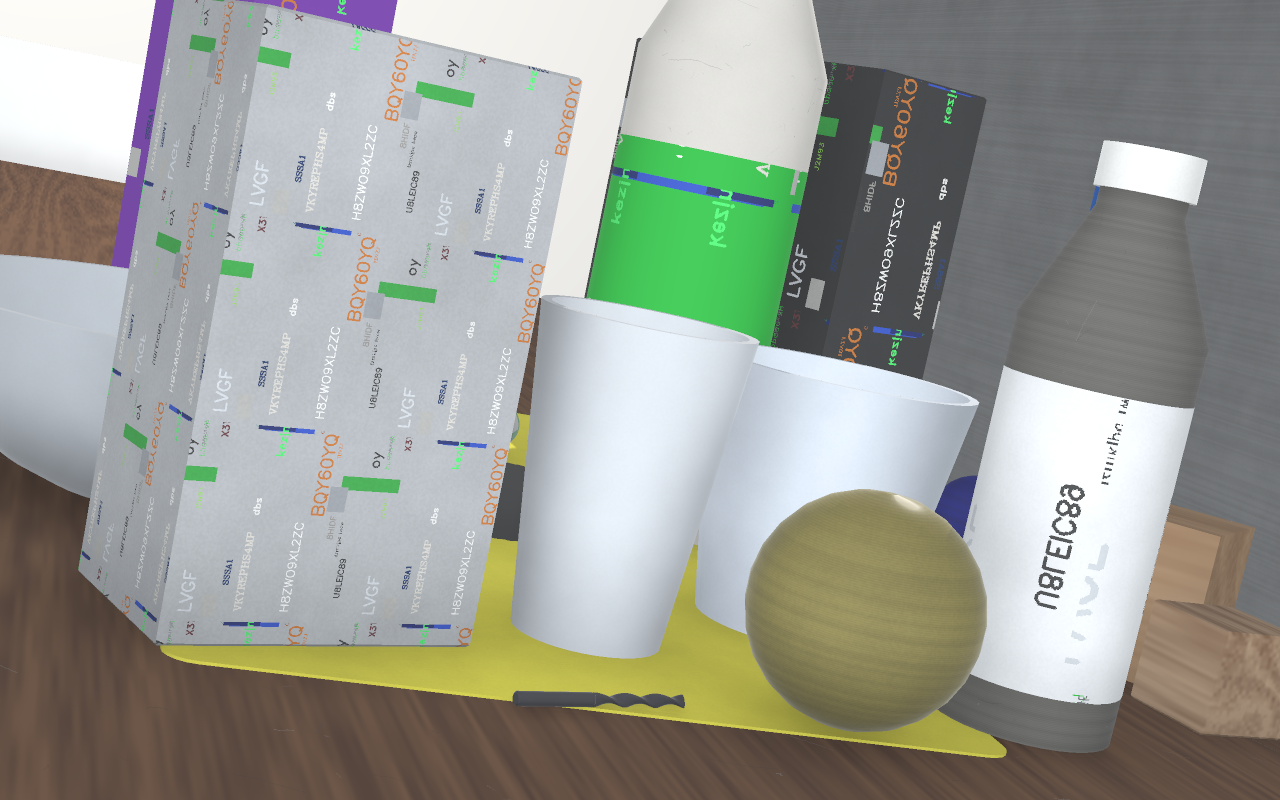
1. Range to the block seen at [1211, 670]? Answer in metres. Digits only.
0.570
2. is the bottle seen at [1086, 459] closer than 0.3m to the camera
no
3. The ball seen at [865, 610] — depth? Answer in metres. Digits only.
0.461
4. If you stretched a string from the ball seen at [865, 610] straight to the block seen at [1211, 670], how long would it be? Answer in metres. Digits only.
0.168
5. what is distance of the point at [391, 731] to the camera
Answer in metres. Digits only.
0.420
